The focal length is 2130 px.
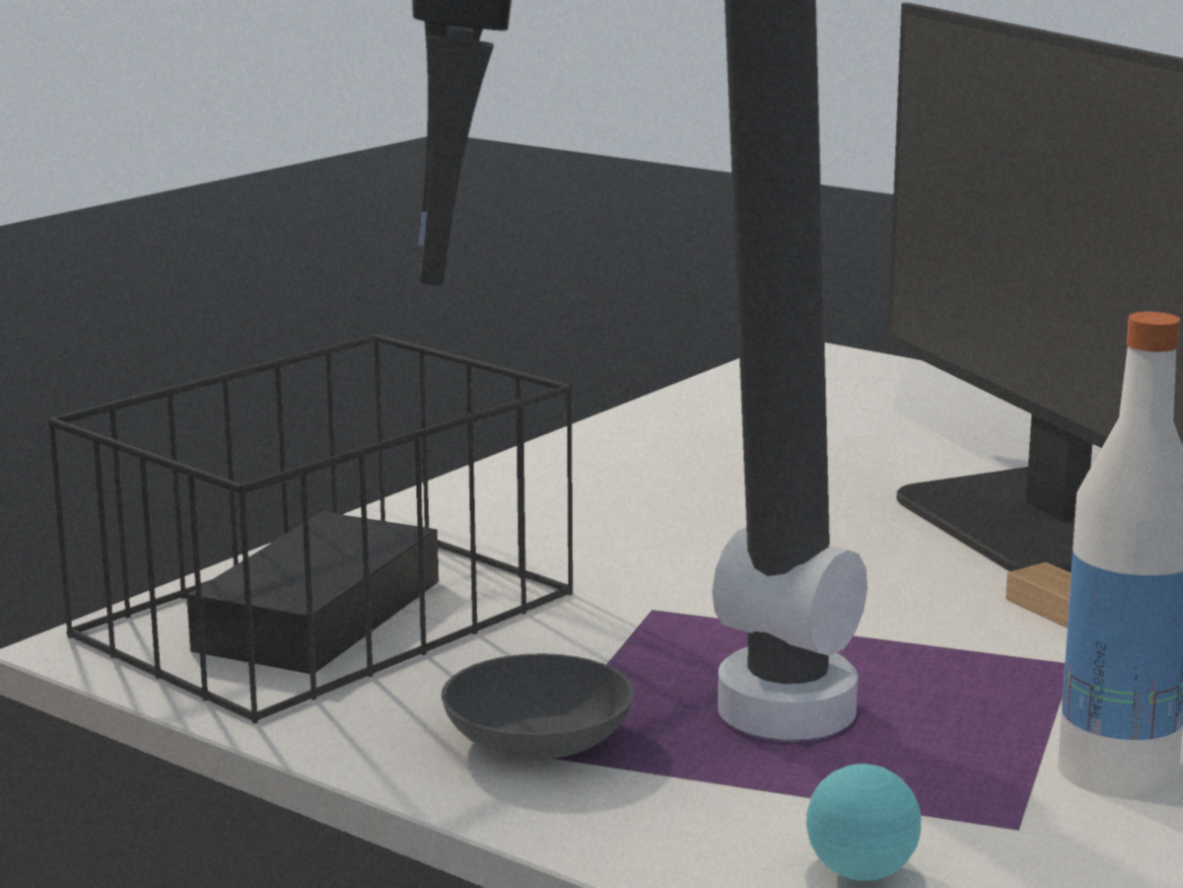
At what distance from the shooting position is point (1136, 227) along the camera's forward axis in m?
1.628

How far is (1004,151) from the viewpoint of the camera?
1.784 metres

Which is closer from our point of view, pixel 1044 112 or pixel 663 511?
pixel 1044 112

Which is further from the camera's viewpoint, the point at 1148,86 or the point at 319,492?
the point at 319,492

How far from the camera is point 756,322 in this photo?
133.2 centimetres

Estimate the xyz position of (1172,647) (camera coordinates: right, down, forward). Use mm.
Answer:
(358, 125, 1313)

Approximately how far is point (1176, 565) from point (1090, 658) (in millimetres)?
80

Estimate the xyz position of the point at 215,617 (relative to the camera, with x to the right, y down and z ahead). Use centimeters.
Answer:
(-27.2, 12.5, 154.1)

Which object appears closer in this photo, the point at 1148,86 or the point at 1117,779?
the point at 1117,779

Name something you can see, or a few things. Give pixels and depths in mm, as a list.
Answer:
- bowl (537, 703): 1457 mm
- box (328, 587): 1558 mm

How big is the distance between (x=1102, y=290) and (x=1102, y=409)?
0.096m

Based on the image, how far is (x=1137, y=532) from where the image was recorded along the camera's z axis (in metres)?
1.286

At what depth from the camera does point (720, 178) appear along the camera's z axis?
6.848m

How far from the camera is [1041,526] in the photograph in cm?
177.9

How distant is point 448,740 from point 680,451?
0.639 metres

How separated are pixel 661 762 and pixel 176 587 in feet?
1.587

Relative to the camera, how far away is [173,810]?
277.1 centimetres

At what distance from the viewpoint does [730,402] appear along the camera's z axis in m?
2.155
